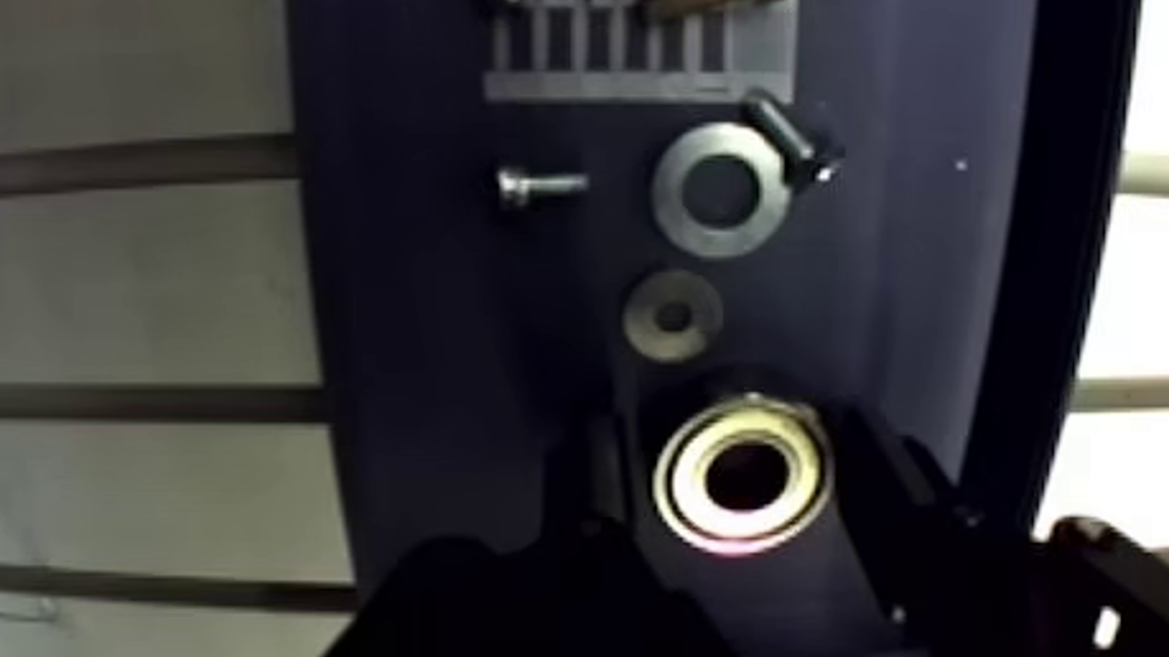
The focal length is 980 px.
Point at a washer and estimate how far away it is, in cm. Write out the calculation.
Pixel: (722, 138)
Endpoints: (671, 240), (768, 143)
Size in pixels = √((768 − 671)² + (240 − 143)²) = 137 px
Physical size ≈ 2.3 cm
Distance from the camera = focal length × physical size ÷ size in pixels = 980 × 2.3 ÷ 137 = 16.5 cm
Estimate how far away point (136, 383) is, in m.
0.183
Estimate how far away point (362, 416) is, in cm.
18.2
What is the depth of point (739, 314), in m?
0.172
